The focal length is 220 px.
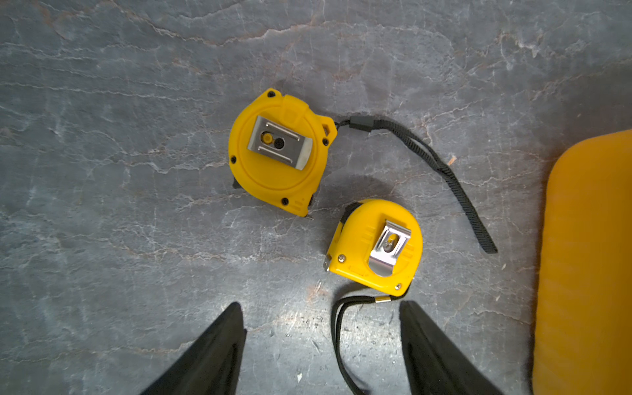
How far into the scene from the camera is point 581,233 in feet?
0.505

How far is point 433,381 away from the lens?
0.069 m

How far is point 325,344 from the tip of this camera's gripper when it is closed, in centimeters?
8.6

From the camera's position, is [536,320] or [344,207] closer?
[344,207]

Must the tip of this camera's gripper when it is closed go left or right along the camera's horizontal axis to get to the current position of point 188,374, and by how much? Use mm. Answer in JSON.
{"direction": "left", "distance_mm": 36}

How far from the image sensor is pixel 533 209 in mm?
182

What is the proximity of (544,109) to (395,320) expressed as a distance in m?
0.200

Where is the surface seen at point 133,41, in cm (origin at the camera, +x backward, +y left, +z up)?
(-14.0, 11.8, 8.9)

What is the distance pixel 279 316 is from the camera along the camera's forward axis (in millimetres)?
157

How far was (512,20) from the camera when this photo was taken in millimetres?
173

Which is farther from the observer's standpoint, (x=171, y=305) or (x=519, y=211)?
(x=519, y=211)

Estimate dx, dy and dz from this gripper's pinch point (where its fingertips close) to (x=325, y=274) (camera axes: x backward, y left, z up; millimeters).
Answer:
(-66, -5, -6)

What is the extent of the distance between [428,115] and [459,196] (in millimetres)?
62

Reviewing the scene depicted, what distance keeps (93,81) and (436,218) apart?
0.817 feet

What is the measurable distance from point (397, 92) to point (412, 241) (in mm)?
100

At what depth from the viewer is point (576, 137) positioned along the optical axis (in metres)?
0.185

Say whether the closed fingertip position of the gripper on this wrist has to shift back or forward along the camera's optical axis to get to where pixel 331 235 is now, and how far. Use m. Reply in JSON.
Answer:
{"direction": "forward", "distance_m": 0.065}

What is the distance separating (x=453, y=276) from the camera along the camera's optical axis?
6.86 inches

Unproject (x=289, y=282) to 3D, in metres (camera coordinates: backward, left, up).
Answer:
(-0.158, 0.021, -0.060)

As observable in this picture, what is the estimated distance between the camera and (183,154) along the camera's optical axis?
5.76 inches

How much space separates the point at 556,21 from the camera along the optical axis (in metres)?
0.178

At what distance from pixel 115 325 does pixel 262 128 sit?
15.5 centimetres

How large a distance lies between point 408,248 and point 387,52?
13.1 centimetres

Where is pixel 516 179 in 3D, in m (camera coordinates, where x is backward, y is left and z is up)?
(-0.179, -0.161, 0.009)

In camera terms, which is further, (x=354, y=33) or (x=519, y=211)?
(x=519, y=211)
